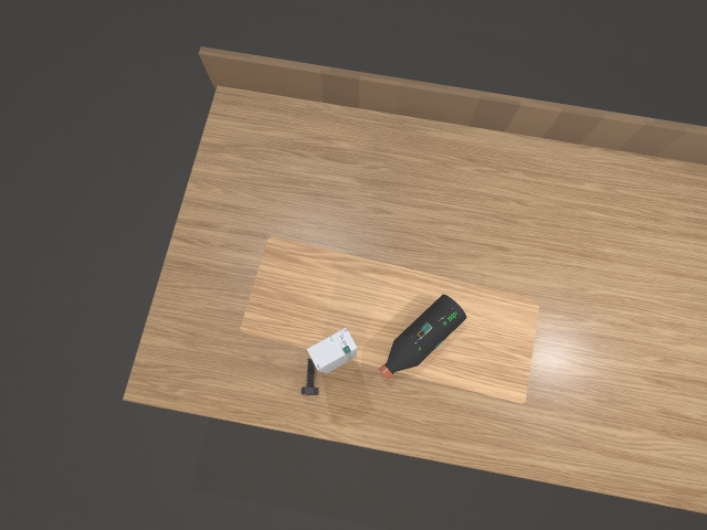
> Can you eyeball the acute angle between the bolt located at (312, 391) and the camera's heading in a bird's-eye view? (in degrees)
approx. 1 deg
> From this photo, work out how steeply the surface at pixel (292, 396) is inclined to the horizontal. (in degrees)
approx. 0 deg
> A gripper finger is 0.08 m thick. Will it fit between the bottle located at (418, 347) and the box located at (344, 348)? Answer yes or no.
no
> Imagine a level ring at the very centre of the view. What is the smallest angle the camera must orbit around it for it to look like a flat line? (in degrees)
approx. 75 deg
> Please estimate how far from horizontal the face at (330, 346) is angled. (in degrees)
approx. 0 deg
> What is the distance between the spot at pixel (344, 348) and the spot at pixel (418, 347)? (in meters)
approx. 0.24 m
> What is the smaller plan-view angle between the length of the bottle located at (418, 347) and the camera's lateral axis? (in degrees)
approx. 43 deg
